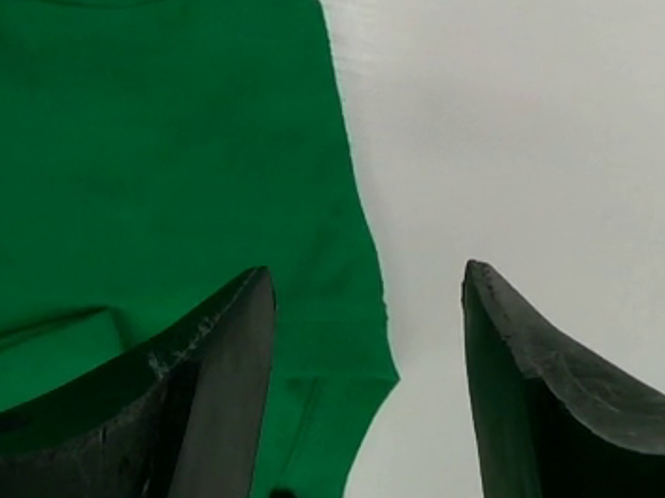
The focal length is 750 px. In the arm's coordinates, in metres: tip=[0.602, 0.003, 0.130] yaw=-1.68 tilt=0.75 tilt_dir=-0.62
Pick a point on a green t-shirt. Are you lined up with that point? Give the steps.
Green t-shirt: at (65, 108)
Where the gripper would land if it went straight down: (259, 184)
Gap right in the image ≈ -0.051 m
Gap up in the image ≈ 0.027 m
Image right, in the arm's axes = (cos(yaw), sin(yaw)) = (cos(-1.68), sin(-1.68)) = (-0.109, -0.994)
Image up, in the arm's axes = (-sin(yaw), cos(yaw)) = (0.994, -0.109)
Move = gap right · image right + gap up · image up = -0.051 · (-0.109, -0.994) + 0.027 · (0.994, -0.109) = (0.032, 0.048) m
New position = tip + move = (0.602, 0.003) + (0.032, 0.048) = (0.634, 0.051) m
Length of the move = √(0.032² + 0.048²) = 0.058 m
Lined up (within 0.02 m)? 0.058 ≥ 0.02, so no
